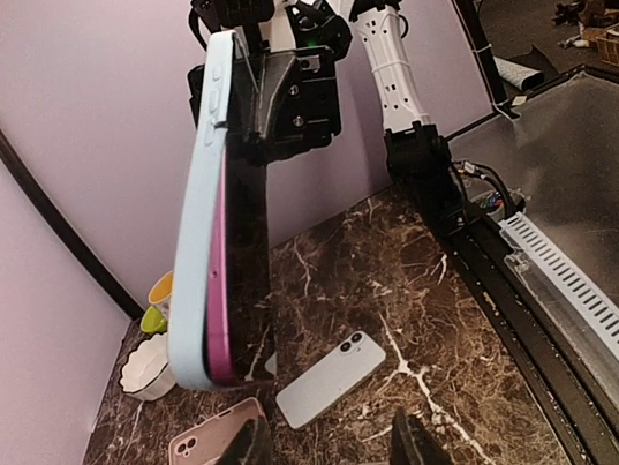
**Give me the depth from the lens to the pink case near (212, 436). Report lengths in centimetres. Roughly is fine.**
47

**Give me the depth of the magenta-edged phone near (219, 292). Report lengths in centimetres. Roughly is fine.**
12

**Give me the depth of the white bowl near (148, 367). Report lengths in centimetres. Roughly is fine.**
63

